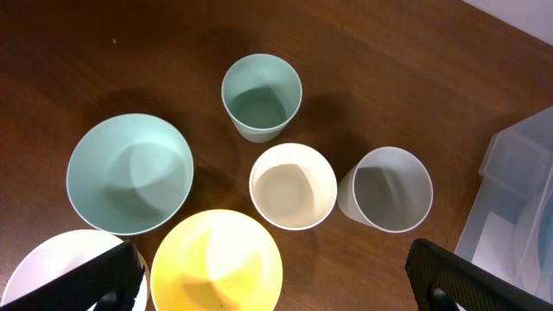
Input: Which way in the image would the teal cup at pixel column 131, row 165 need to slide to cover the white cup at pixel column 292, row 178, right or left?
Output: right
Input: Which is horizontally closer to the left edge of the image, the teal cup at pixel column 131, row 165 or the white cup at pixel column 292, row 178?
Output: the teal cup
